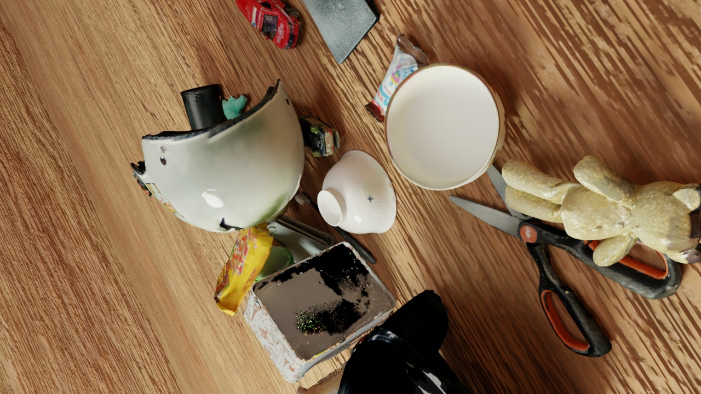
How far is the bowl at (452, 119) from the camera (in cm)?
47.0
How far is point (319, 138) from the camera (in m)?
0.669
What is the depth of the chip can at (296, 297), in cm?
82.7
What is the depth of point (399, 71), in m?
0.529
